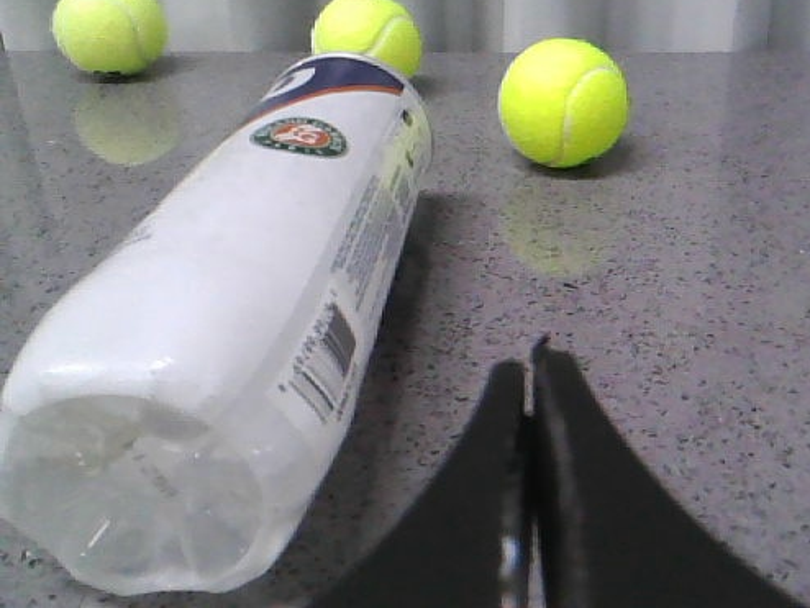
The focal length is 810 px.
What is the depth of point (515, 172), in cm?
42.4
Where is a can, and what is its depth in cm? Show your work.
Position in the image: (248, 315)
Endpoints: (112, 252), (361, 385)
Size in the image = sqrt((361 - 112)^2 + (385 - 252)^2) = 282 px
Real size ≈ 6.7 cm
Distance from the camera = focal length * real size / size in the image = 810 * 6.7 / 282 = 19.2 cm
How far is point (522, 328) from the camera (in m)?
0.29
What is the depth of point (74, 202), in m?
0.38
